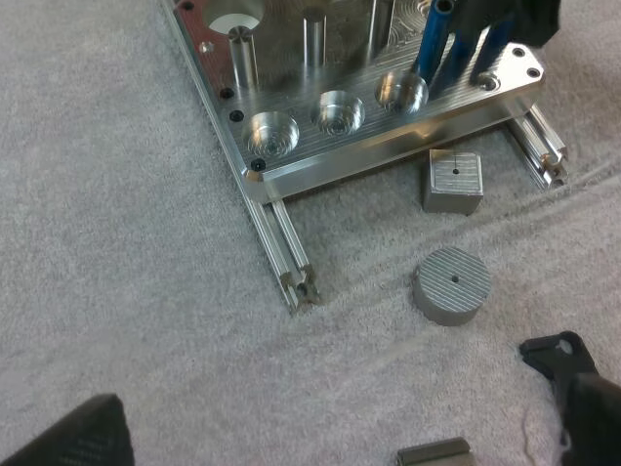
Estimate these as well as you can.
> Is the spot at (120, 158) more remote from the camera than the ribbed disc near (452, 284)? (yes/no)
yes
